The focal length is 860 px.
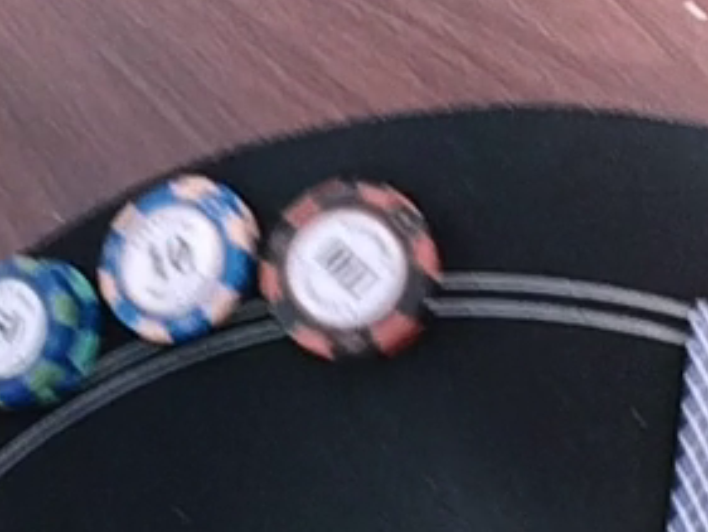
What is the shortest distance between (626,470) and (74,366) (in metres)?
0.139

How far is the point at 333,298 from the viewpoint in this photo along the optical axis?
19.2cm

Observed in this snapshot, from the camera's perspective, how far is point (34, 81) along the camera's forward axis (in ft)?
0.865

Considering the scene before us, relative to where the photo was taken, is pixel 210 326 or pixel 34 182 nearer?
pixel 210 326

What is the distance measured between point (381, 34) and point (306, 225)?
6.3 cm

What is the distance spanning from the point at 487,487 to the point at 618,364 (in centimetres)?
3.9

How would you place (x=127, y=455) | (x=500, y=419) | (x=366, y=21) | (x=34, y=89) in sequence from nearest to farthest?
(x=500, y=419), (x=127, y=455), (x=366, y=21), (x=34, y=89)

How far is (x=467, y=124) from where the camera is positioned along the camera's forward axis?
208mm

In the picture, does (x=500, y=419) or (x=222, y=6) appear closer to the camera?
(x=500, y=419)

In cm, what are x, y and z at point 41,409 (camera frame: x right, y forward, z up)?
(-8.4, 21.8, -3.8)

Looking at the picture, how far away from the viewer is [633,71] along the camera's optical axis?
0.665ft

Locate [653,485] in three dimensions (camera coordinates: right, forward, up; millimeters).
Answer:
(63, 167, -45)

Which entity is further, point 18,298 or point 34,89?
point 34,89

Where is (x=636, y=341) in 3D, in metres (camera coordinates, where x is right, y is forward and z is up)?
(0.061, 0.179, -0.016)

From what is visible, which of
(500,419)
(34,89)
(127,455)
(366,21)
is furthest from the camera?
(34,89)

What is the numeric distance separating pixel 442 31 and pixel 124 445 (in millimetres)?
136

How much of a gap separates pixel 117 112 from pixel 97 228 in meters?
0.039

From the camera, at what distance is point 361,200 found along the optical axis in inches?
7.79

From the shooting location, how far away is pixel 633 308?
181 millimetres

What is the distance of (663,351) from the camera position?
176 mm

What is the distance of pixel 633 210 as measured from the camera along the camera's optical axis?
18.8 centimetres

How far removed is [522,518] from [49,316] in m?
0.129

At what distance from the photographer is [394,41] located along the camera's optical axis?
8.88 inches
